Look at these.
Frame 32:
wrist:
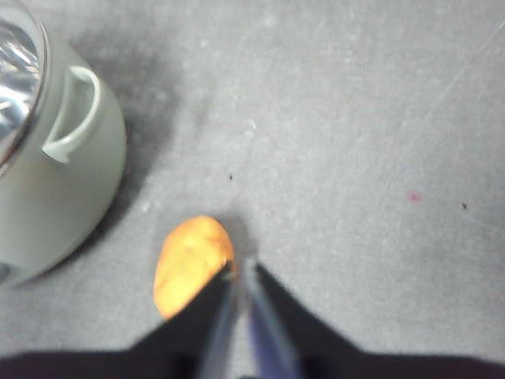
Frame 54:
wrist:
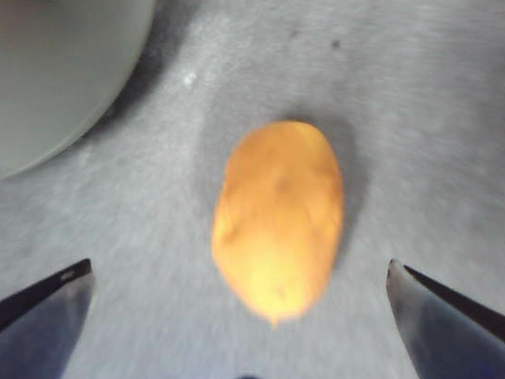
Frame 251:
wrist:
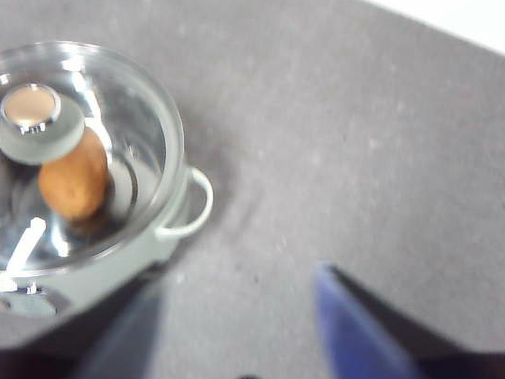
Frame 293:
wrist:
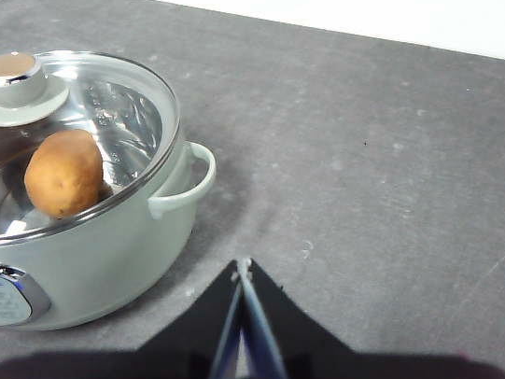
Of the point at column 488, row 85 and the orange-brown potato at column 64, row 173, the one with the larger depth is the point at column 488, row 85.
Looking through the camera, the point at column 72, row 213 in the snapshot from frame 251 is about 409 millimetres away.
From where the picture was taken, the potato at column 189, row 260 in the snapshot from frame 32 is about 309 millimetres away.
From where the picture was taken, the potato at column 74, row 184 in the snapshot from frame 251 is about 399 millimetres away.
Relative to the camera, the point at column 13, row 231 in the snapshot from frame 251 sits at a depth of 435 millimetres.
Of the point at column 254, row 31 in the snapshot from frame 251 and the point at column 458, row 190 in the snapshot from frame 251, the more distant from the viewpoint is the point at column 254, row 31 in the snapshot from frame 251.
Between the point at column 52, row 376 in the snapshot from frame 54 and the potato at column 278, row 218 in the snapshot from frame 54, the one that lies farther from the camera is the potato at column 278, row 218 in the snapshot from frame 54.
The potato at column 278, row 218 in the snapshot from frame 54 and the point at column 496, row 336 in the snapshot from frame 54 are 104 millimetres apart.
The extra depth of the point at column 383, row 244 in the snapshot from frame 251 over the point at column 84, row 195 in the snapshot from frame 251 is 113 millimetres.
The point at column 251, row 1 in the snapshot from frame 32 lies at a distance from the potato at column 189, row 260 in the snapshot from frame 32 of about 307 millimetres.
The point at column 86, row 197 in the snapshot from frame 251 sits 406 millimetres from the camera.
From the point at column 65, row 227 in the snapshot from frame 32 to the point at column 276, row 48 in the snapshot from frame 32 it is 267 millimetres.
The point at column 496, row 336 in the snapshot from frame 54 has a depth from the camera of 88 millimetres.
